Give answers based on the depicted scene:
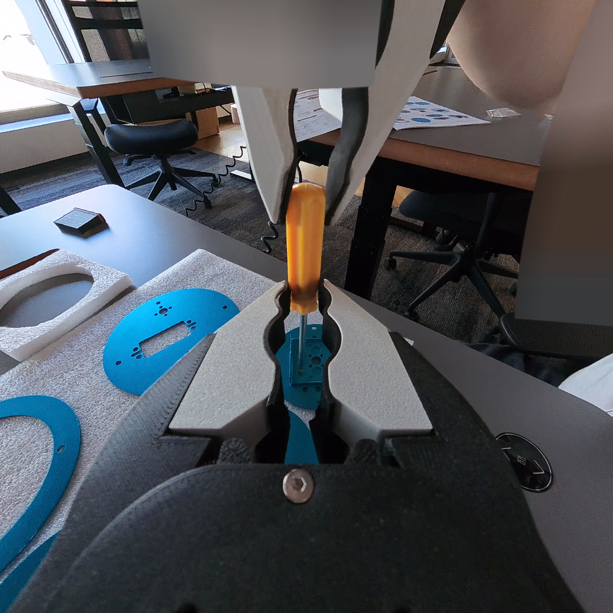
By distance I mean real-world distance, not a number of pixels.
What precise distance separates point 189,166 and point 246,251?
2.630 metres

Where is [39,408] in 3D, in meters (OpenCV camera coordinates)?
(-0.198, 0.076, 0.191)

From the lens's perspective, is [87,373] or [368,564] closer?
[368,564]

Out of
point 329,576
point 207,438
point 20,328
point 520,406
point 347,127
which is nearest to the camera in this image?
point 329,576

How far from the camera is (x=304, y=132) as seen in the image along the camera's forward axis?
46.6 centimetres

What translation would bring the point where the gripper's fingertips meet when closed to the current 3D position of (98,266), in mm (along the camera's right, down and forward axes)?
(-237, -32, 141)

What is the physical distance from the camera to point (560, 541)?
5.75 inches

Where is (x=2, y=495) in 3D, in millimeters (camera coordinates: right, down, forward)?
(-186, 115, 157)

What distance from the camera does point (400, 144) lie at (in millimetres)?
441

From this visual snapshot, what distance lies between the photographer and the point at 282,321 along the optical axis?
0.342 feet

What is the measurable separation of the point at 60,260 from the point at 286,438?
1.100 ft

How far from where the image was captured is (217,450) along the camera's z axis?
6.3 centimetres

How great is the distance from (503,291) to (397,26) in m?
1.559

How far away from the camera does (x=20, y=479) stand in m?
0.163

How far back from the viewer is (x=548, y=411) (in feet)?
0.643

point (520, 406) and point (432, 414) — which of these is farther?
point (520, 406)

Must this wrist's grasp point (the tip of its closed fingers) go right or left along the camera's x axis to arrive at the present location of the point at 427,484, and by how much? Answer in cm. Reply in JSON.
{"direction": "right", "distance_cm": 2.4}

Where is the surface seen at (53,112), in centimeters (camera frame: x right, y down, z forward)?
(-233.4, -179.2, 237.2)

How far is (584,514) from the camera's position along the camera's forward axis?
0.154m

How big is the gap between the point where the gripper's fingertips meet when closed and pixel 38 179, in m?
3.185

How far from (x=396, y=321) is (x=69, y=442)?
275 mm

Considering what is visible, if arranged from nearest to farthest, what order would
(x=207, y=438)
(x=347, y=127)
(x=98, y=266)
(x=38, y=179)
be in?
(x=207, y=438)
(x=347, y=127)
(x=98, y=266)
(x=38, y=179)

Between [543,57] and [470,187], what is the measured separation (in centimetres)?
24.7

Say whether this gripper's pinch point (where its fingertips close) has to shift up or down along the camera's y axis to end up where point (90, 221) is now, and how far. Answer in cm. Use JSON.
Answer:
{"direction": "up", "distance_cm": 10.8}

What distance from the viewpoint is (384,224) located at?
2.064ft

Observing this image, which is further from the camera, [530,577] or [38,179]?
[38,179]

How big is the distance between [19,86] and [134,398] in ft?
11.830
